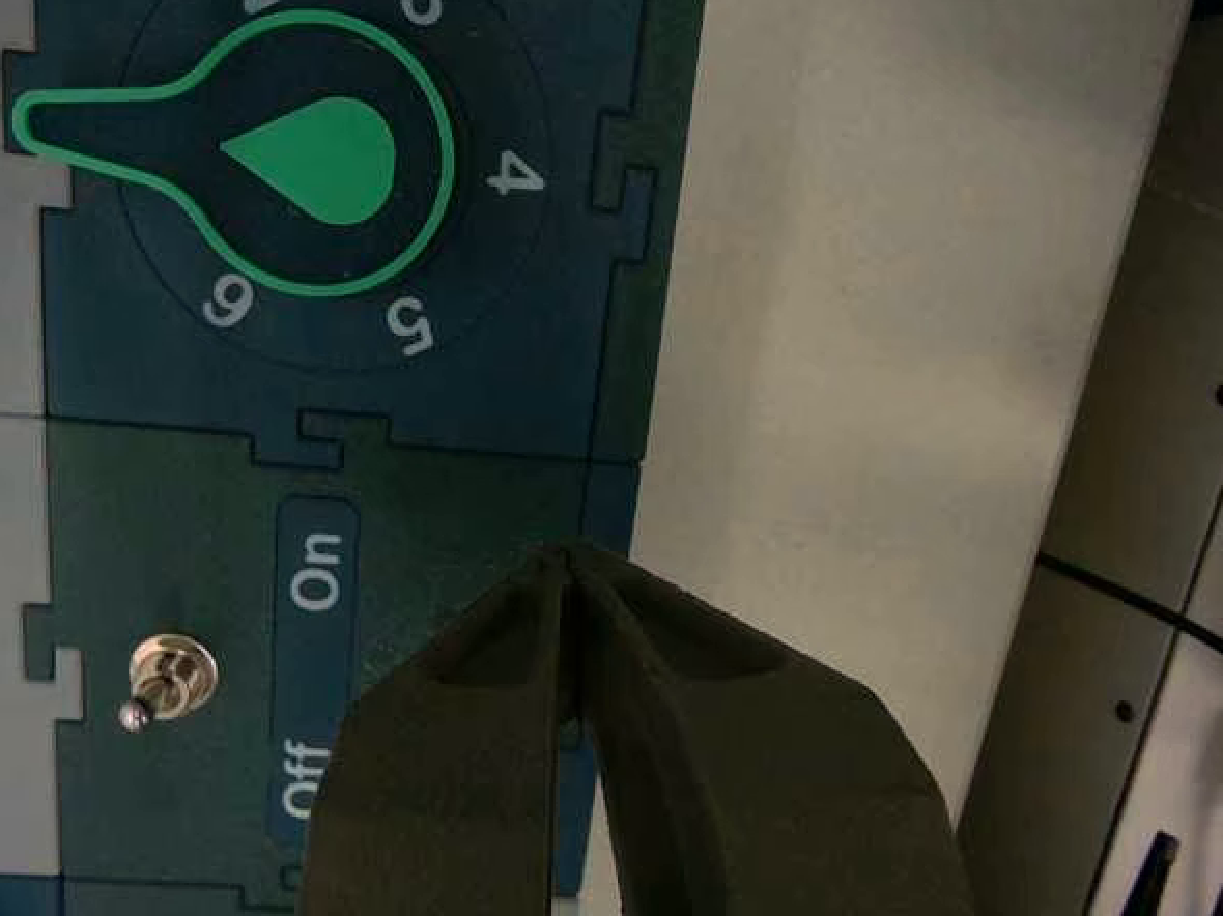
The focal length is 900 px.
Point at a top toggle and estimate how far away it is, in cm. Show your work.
Position in the image: (171, 674)
Endpoints: (130, 688), (215, 661)
Apparent size = sqrt((215 - 130)^2 + (688 - 661)^2) = 89 px
Physical size: about 1.7 cm
Depth = focal length * physical size / apparent size = 900 * 1.7 / 89 = 17.2 cm
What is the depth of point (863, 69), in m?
0.237
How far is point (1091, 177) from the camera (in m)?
0.248
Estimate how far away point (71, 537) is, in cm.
16.9
